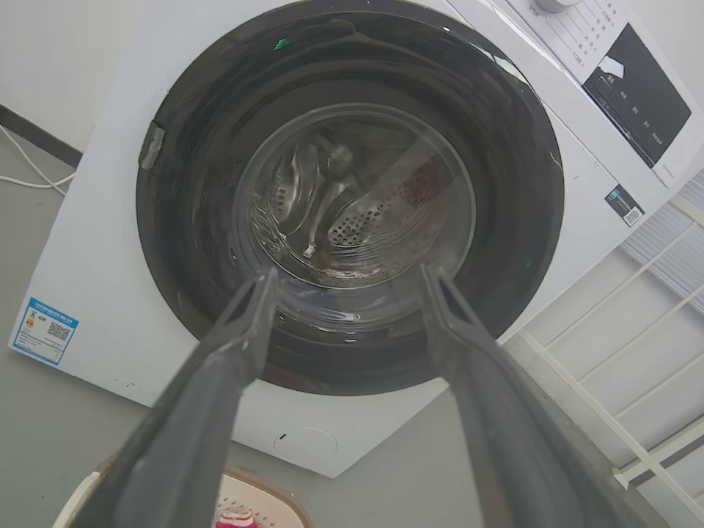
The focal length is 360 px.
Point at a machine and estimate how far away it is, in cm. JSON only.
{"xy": [342, 141], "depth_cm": 45.0}
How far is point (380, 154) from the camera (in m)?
0.46
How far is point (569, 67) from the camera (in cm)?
39.6
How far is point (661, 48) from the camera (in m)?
0.41
